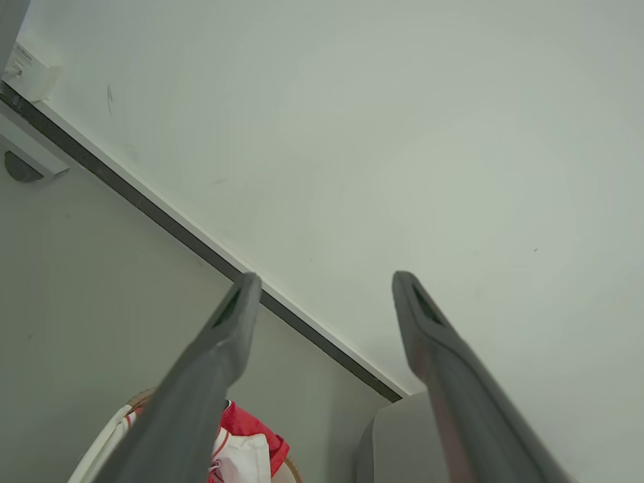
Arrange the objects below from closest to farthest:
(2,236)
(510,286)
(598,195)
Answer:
1. (2,236)
2. (598,195)
3. (510,286)

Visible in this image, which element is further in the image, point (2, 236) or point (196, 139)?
point (196, 139)

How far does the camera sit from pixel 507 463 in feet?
0.161

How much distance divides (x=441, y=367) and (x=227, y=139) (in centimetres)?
69.0

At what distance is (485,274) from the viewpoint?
77.8cm

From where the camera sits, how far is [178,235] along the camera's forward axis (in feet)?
2.576

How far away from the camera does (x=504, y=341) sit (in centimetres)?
86.8

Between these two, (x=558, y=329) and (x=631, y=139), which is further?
(x=558, y=329)

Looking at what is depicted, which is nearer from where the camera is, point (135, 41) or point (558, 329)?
point (135, 41)

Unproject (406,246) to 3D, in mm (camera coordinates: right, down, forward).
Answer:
(196, 12, 761)

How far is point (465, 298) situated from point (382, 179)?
38.1 cm

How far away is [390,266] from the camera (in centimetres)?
78.9

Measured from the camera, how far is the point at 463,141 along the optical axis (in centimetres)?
64.2

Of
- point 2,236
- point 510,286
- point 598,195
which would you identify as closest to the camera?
point 2,236

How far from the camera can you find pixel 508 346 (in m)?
0.876

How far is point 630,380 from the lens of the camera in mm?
894

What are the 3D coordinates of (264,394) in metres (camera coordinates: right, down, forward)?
(-0.125, 0.335, 0.698)

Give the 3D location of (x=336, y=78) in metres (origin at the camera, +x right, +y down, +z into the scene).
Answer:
(0.027, -0.298, 0.609)

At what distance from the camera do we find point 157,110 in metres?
0.659

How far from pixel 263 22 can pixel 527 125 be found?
51.7 centimetres

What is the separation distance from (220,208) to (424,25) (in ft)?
1.765

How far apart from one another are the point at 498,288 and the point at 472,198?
25.5cm

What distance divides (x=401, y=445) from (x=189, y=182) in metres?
0.712
